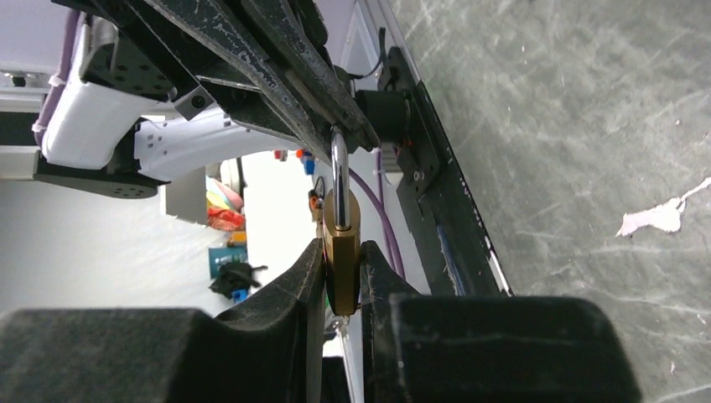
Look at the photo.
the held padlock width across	0.012 m
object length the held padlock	0.060 m
